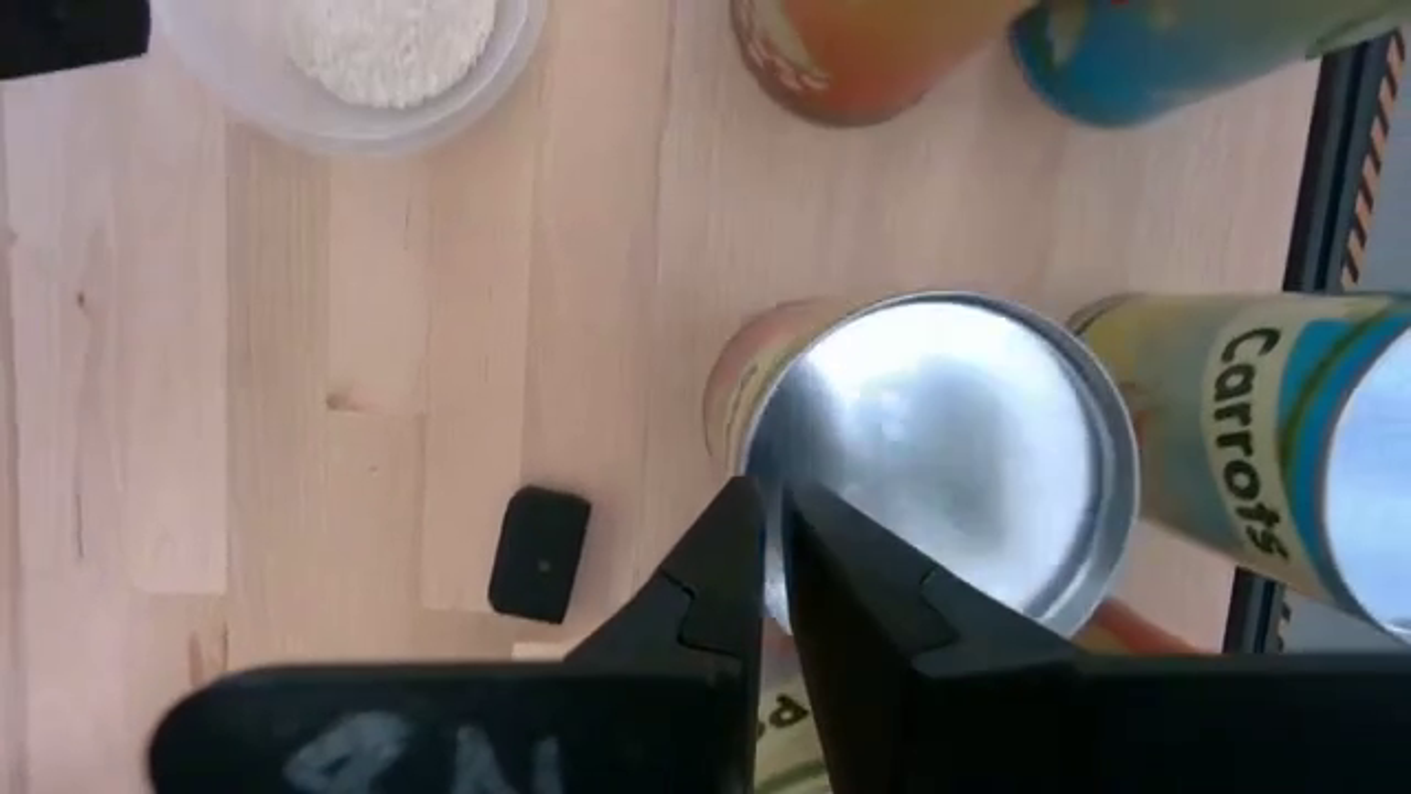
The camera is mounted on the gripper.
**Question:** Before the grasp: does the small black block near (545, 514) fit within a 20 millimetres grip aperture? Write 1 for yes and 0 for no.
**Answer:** 0

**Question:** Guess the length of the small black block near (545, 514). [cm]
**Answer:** Roughly 6.0 centimetres at its longest.

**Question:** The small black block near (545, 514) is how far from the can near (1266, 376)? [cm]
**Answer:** Close to 28.2 centimetres.

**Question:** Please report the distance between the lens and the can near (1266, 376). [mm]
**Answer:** Estimated at 138 millimetres.

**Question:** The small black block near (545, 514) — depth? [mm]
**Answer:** About 340 millimetres from the camera.

